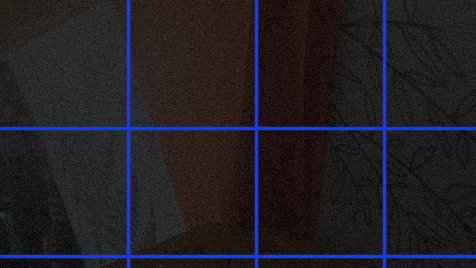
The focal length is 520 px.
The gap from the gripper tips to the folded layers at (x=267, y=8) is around 4.5 cm.
